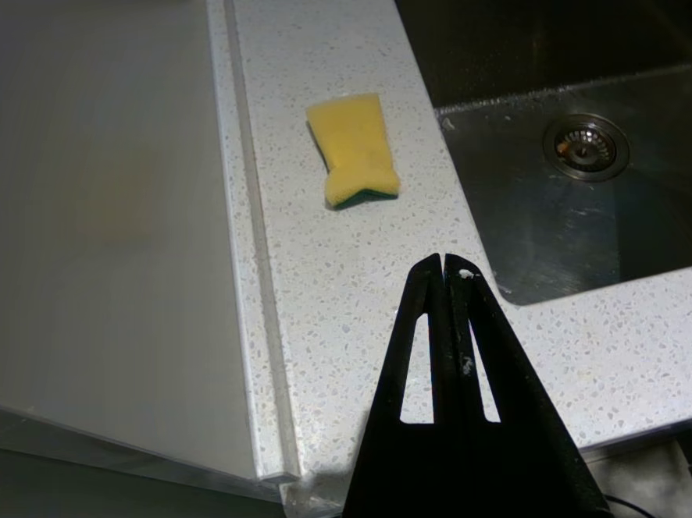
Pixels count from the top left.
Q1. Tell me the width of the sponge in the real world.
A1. 5.1 cm

